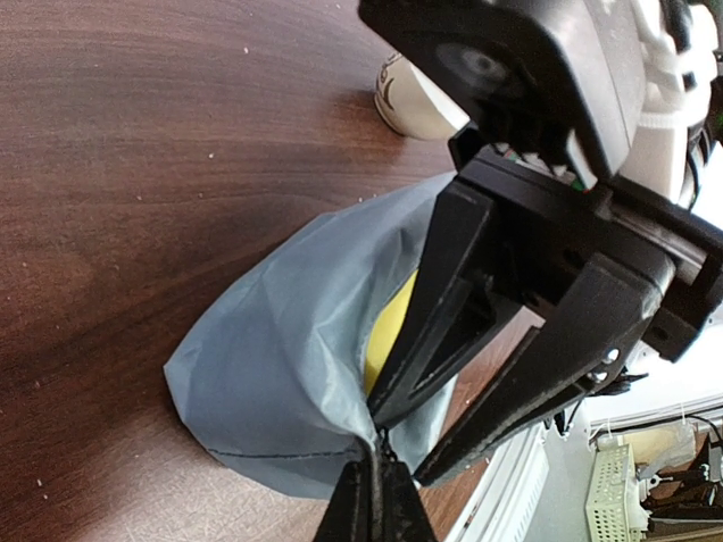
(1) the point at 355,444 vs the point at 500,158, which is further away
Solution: point at 500,158
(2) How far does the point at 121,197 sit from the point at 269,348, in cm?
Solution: 11.5
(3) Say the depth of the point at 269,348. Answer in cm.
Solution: 11.2
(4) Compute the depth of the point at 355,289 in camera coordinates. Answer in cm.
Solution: 11.9
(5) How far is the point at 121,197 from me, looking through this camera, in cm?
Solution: 15.7
